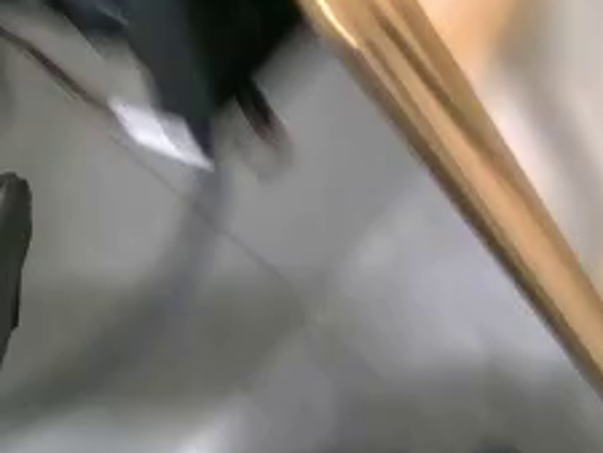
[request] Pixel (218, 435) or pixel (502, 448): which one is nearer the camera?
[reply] pixel (502, 448)
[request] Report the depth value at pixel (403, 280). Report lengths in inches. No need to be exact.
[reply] around 38 inches
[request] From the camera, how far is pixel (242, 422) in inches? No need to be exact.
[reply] around 40 inches
